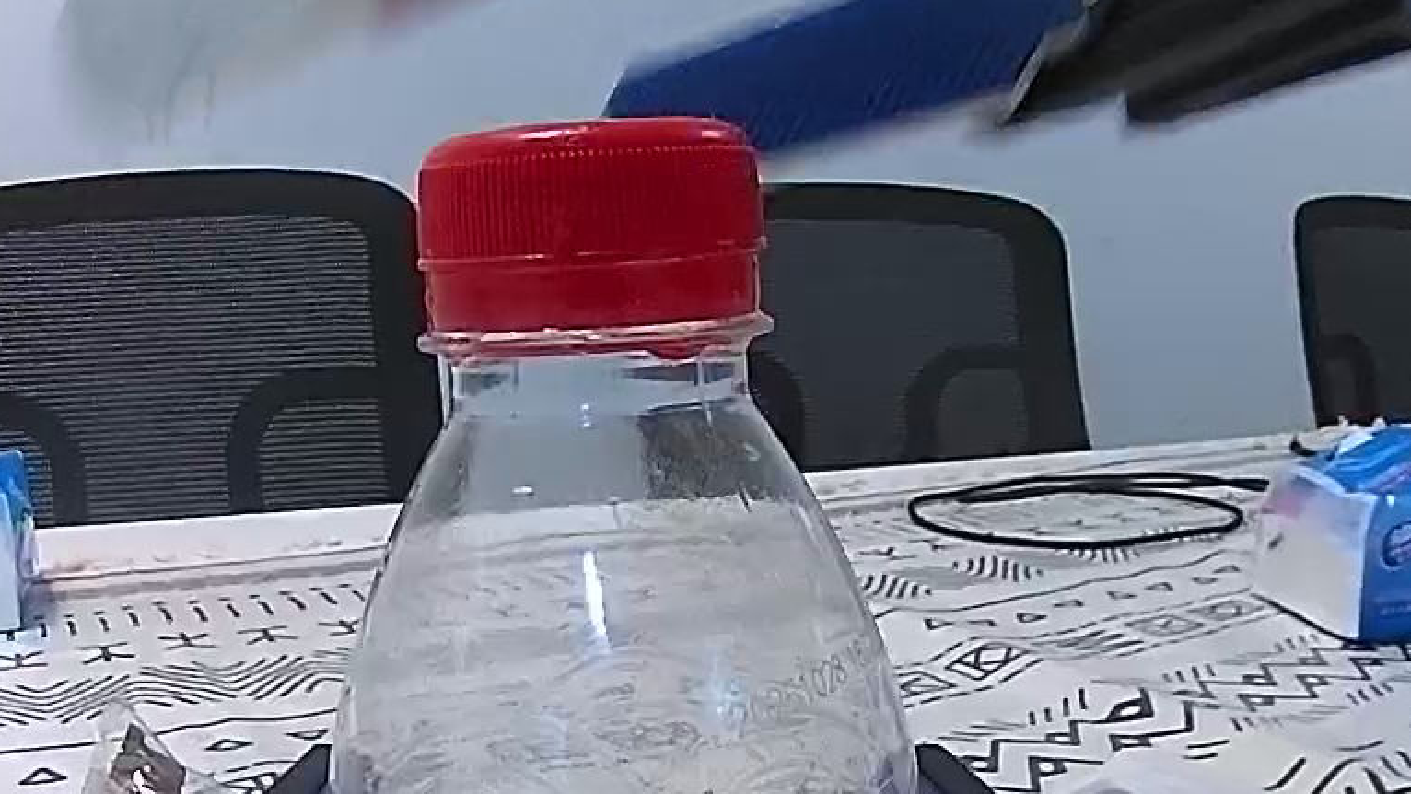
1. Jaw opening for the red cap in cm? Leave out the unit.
1.7
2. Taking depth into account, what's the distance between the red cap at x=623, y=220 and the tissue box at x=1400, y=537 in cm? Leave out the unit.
54.4
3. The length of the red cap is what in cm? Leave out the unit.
3.0
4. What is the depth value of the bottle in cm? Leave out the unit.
10.7
